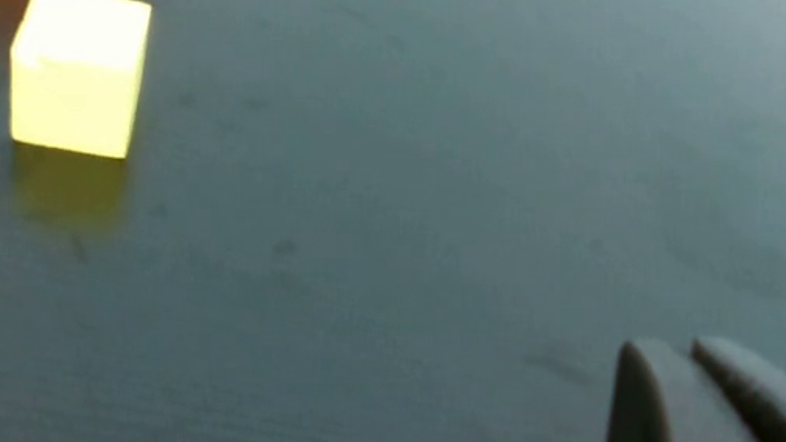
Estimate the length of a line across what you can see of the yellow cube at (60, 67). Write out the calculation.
True size ≈ 3.7 cm
Edges: (11, 58), (141, 82)
Apparent size = √((141 - 11)² + (82 - 58)²) = 132 px
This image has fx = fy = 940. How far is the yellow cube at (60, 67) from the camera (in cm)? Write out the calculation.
Distance = focal length · true size / apparent size = 940 · 3.7 / 132 = 26.3 cm
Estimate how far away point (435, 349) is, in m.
0.268
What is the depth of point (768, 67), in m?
0.431
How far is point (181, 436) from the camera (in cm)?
23.0
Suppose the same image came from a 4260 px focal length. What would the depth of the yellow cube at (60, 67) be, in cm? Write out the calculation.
Distance = focal length · true size / apparent size = 4260 · 3.7 / 132 = 119.4 cm
